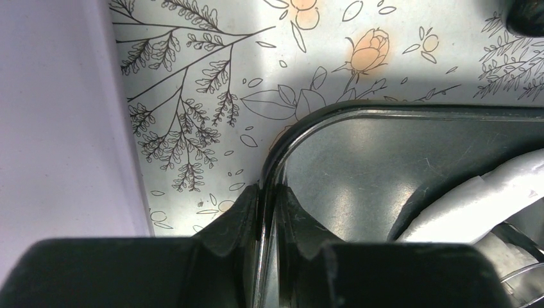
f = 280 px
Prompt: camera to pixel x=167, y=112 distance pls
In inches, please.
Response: about 4.6 in

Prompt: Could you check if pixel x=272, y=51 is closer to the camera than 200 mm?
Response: yes

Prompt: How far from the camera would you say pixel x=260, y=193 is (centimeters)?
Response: about 14.0 cm

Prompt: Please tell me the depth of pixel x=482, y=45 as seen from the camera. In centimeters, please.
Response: about 13.0 cm

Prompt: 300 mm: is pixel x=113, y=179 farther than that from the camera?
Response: no

